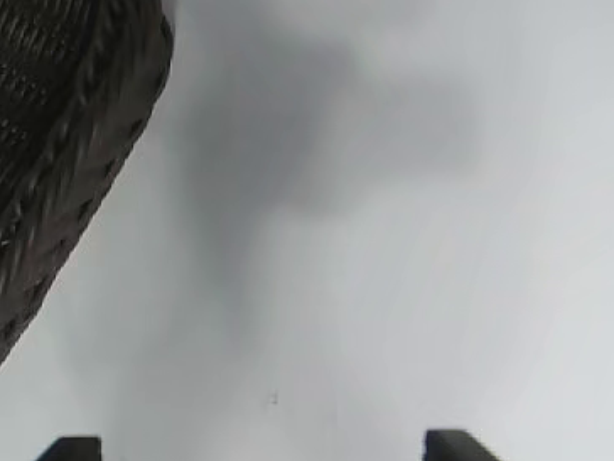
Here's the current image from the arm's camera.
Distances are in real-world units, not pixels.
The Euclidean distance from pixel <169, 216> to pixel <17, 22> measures 3.8 inches.
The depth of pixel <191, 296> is 13.0 inches.
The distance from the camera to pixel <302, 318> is 12.5 inches.
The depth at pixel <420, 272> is 12.1 inches.
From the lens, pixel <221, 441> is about 12.8 inches away.
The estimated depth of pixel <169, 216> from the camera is 13.1 inches.
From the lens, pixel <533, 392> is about 11.7 inches away.
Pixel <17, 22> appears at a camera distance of 13.2 inches.
